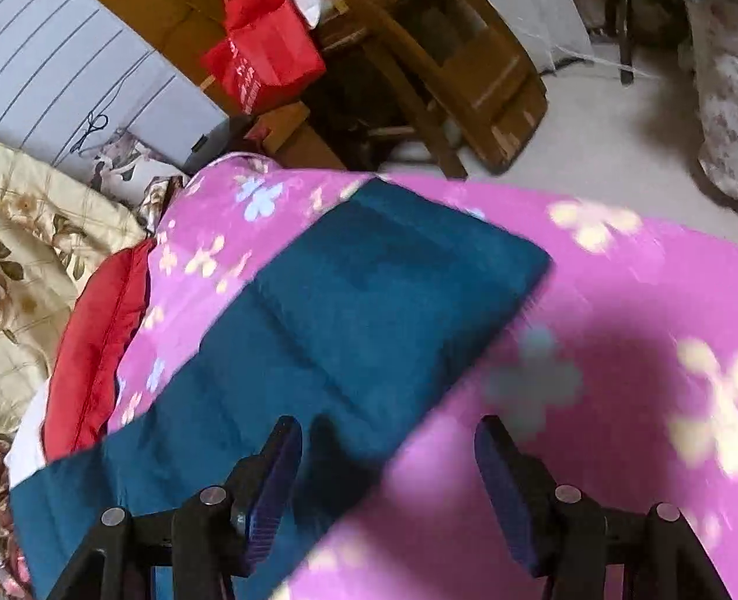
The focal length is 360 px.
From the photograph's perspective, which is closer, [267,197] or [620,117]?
[267,197]

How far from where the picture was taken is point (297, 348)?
7.60 inches

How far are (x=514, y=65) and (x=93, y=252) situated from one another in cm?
111.5

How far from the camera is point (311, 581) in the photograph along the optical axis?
0.405ft

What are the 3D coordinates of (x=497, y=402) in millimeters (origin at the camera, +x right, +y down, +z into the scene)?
(49, 38, 126)

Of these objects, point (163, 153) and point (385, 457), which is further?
point (163, 153)

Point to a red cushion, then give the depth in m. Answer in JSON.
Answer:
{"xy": [92, 339], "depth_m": 0.408}

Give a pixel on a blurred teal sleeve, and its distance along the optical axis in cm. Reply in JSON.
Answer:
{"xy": [365, 292], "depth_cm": 18.3}

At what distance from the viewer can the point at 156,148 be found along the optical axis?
2.697 ft

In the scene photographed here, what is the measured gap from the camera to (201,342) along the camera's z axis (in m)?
0.26

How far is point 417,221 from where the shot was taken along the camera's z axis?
0.20 meters

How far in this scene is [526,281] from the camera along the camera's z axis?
14.4 centimetres

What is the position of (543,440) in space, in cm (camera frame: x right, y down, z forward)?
(6.2, 4.8, 10.9)

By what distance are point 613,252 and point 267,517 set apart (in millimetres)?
159

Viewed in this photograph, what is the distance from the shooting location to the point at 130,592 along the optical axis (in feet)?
0.14

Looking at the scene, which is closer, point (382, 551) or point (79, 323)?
point (382, 551)

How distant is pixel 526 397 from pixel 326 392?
0.09 m

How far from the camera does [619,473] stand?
0.287 ft

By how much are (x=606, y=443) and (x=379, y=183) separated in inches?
8.09

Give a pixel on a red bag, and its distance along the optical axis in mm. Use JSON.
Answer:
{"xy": [261, 53], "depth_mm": 637}
